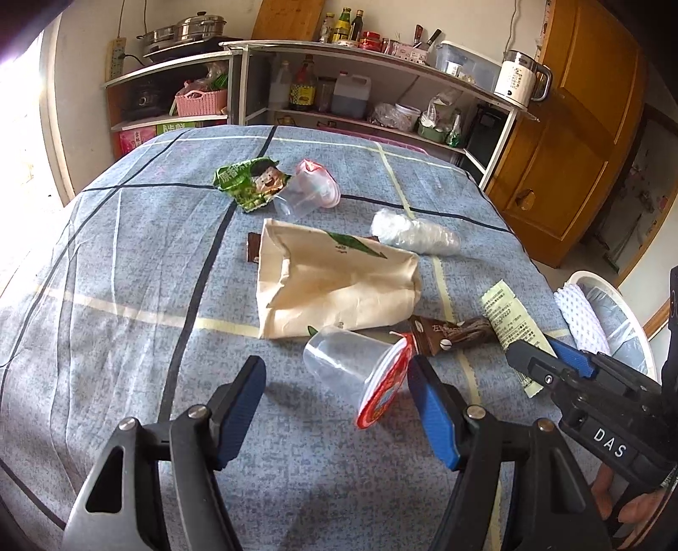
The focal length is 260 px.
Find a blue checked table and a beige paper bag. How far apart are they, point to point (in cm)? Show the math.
Blue checked table: at (127, 263), depth ≈ 14.7 cm
Beige paper bag: at (335, 284), depth ≈ 14.7 cm
Difference in the image plane ≈ 15.4 cm
Depth difference = 14.7 - 14.7 = 0.0 cm
Straight-line distance = sqrt(difference in the image plane^2 + depth difference^2) = sqrt(15.4^2 + 0.0^2) = 15.4 cm
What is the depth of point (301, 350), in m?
0.136
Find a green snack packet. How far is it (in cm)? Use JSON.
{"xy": [250, 182], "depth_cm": 20.6}
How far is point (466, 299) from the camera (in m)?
0.181
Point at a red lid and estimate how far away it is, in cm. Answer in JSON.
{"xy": [387, 386], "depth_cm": 9.9}
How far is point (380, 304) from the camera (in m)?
0.137
